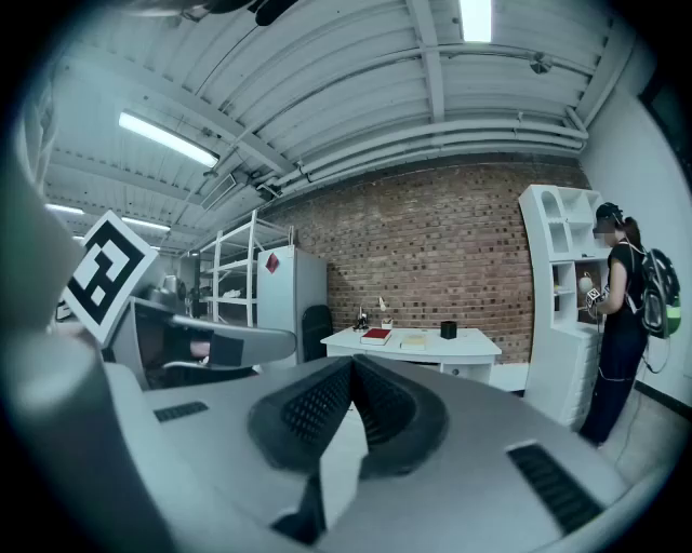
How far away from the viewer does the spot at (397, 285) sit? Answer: 1.5 metres
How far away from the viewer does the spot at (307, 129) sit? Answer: 1.4 metres
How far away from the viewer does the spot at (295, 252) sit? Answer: 1.3 metres
